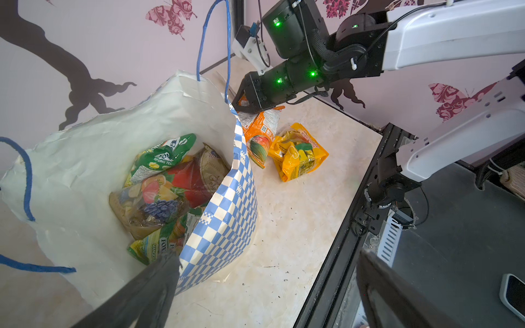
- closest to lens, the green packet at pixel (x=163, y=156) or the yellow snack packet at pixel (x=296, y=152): The green packet
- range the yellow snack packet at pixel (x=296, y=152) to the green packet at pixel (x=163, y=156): 302 millimetres
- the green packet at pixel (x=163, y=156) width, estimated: 53 millimetres
